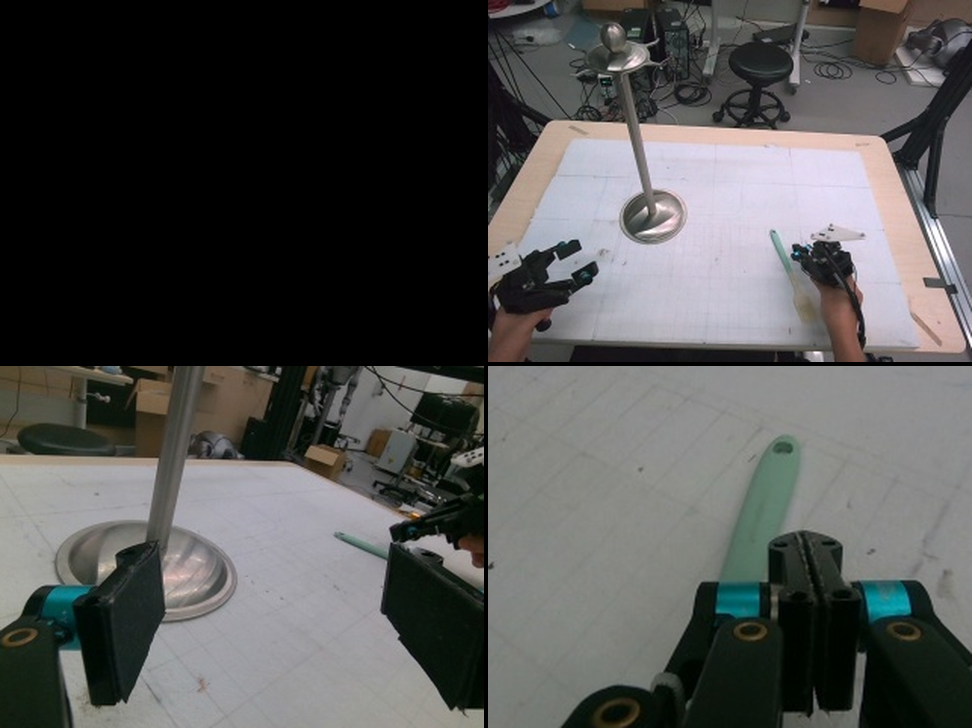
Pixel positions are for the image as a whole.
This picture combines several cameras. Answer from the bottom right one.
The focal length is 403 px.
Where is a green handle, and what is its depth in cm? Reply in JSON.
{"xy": [760, 505], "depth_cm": 14.5}
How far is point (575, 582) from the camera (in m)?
0.135
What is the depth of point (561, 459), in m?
0.166
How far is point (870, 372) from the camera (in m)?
0.181
